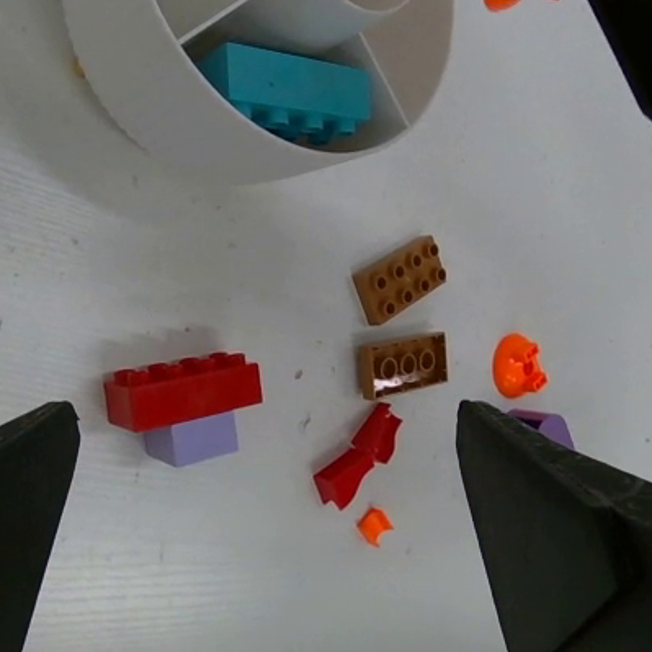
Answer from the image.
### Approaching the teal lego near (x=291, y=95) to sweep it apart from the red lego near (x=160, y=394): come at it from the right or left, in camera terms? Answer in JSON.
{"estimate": "left"}

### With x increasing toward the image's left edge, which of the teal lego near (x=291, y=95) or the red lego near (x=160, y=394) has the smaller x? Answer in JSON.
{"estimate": "the teal lego"}

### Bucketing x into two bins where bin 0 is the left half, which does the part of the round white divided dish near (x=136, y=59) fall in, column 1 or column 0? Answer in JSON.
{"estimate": "column 0"}

